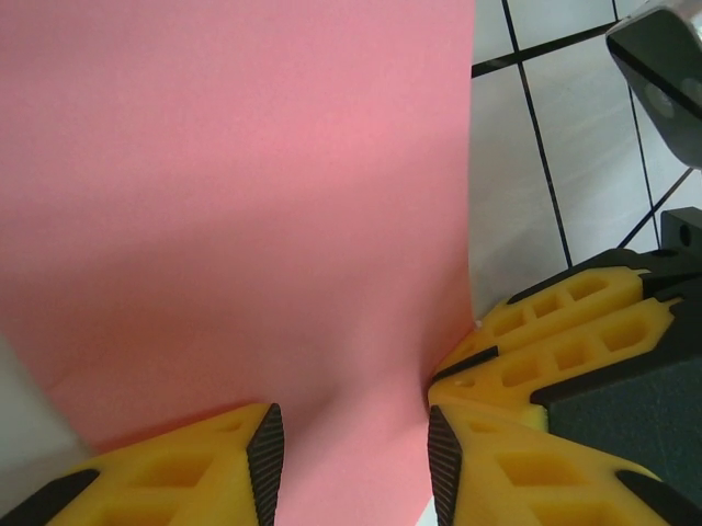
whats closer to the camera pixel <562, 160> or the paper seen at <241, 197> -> Going with the paper seen at <241, 197>.
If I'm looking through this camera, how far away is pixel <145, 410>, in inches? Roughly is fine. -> 3 inches from the camera.
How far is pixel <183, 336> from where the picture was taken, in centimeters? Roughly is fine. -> Somewhere near 8 centimeters.
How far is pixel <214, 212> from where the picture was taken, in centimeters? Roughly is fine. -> Estimated at 8 centimeters.
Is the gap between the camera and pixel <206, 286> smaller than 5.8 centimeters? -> no
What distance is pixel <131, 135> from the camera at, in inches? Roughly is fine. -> Maybe 3 inches.
